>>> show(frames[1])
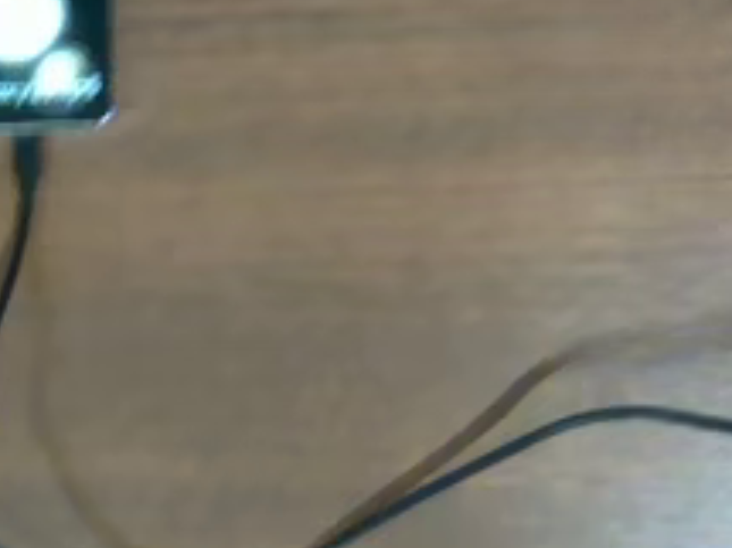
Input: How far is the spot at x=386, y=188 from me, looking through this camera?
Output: 0.421 metres.
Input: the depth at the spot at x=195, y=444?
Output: 0.417 metres.
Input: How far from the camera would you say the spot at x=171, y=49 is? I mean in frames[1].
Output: 0.424 metres.
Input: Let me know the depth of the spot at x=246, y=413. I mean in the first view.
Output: 0.418 metres.
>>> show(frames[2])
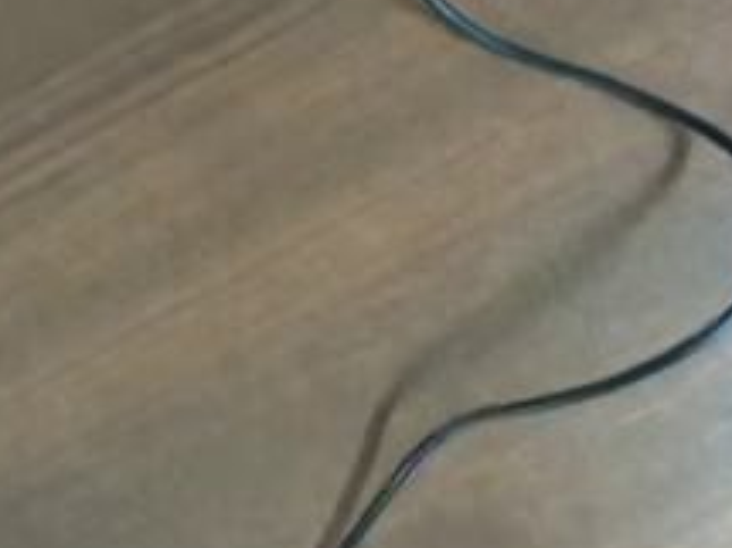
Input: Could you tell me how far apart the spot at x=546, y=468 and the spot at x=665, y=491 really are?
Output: 0.040 metres.
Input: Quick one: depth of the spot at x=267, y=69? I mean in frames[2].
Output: 0.411 metres.
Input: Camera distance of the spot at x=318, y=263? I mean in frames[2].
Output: 0.413 metres.
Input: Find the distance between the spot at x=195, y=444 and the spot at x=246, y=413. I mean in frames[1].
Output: 0.023 metres.
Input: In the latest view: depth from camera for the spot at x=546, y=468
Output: 0.409 metres.
